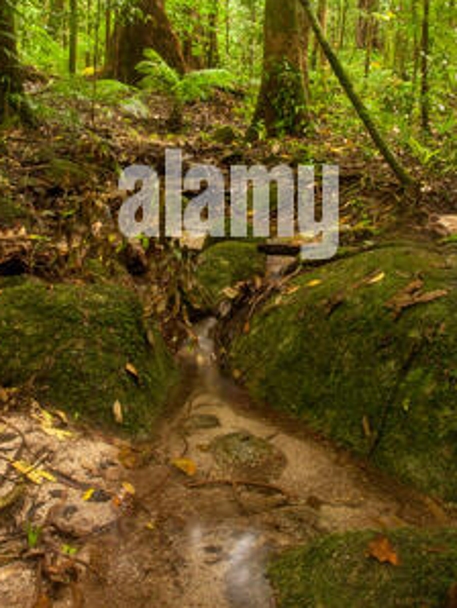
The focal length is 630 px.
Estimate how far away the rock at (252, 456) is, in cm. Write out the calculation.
Endpoints: (210, 453), (285, 457)
Actual size ~ 32.9 cm
Size in the image = sqrt((285 - 210)**2 + (457 - 453)**2) = 75 px
Distance = focal length * actual size / size in the image = 630 * 32.9 / 75 = 276.4 cm
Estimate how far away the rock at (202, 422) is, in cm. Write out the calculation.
Endpoints: (184, 427), (219, 420)
Actual size ~ 17.5 cm
Size in the image = sqrt((219 - 184)**2 + (427 - 420)**2) = 36 px
Distance = focal length * actual size / size in the image = 630 * 17.5 / 36 = 306.2 cm
